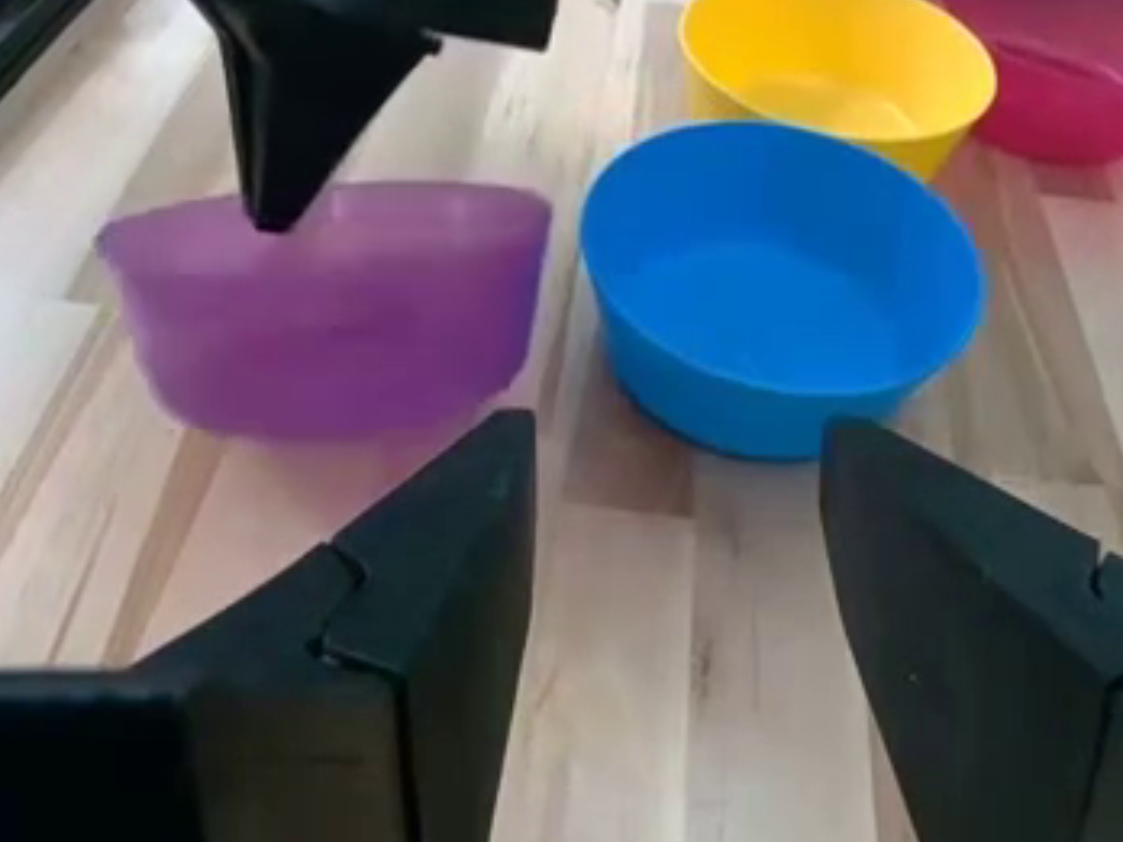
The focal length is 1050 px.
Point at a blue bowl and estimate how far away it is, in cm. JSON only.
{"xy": [785, 266], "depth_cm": 37.7}
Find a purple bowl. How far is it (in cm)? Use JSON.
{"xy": [333, 330], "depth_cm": 28.3}
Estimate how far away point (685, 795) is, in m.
0.245
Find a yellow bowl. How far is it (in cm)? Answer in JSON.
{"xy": [834, 56], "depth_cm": 44.8}
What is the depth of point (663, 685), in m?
0.264
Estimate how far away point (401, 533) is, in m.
0.077
